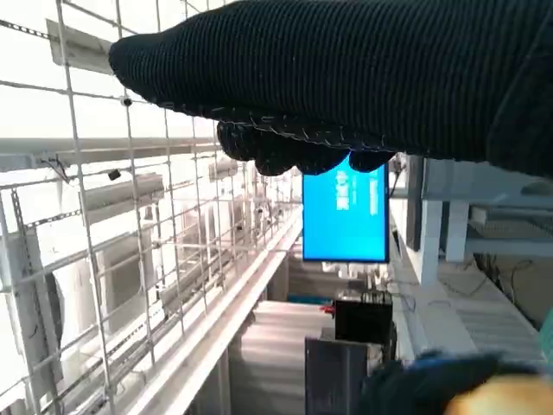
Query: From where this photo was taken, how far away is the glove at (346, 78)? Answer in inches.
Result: The camera is 2.3 inches from the glove at (346, 78).
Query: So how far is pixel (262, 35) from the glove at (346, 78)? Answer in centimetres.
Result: I'd say 1.7 centimetres.
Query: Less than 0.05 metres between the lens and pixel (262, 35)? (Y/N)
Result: N
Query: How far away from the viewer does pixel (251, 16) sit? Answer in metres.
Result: Pixel (251, 16) sits about 0.063 metres away.
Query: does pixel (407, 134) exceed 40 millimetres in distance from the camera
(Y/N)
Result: Y
